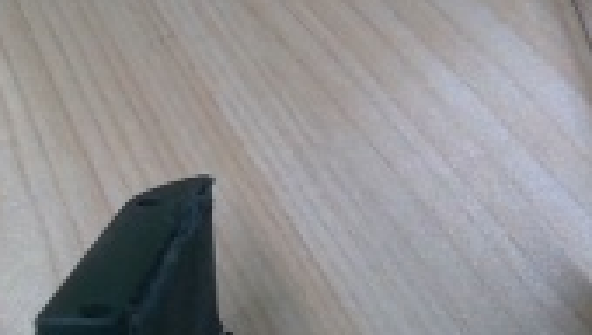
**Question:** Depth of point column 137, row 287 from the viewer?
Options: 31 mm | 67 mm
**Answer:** 67 mm

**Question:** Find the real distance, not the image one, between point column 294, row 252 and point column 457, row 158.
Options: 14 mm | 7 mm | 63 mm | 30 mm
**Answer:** 30 mm

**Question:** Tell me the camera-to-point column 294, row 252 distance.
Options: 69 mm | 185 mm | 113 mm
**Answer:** 113 mm

